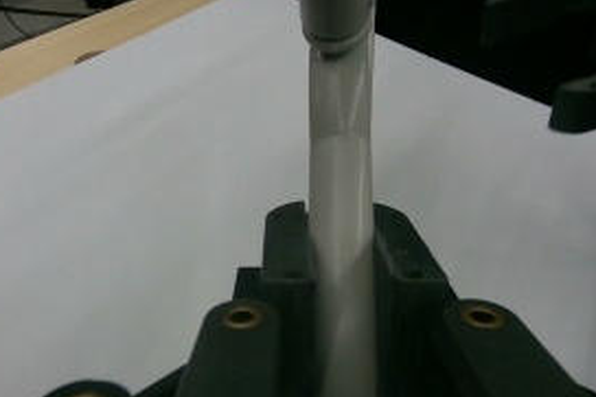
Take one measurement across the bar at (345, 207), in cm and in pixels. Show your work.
Real span ~ 1.4 cm
Edges: (308, 208), (374, 207)
Apparent span = sqrt((374 - 308)**2 + (208 - 207)**2) = 66 px
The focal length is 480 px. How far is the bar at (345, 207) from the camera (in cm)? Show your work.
Depth = focal length * real span / apparent span = 480 * 1.4 / 66 = 10.2 cm
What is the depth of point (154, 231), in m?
0.33
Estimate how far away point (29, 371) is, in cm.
25.3
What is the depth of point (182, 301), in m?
0.29
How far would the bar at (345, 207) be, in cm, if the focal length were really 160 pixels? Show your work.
Depth = focal length * real span / apparent span = 160 * 1.4 / 66 = 3.4 cm
